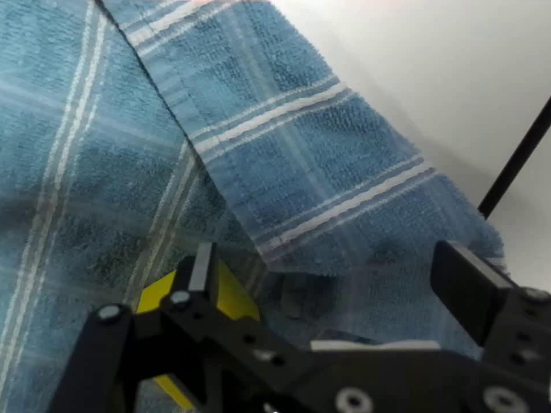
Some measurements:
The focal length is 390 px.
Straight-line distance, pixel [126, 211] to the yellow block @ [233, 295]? They're about 0.076 m apart.
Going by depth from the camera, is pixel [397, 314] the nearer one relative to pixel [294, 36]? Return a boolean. false
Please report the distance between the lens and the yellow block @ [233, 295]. I'd estimate 0.220 m.
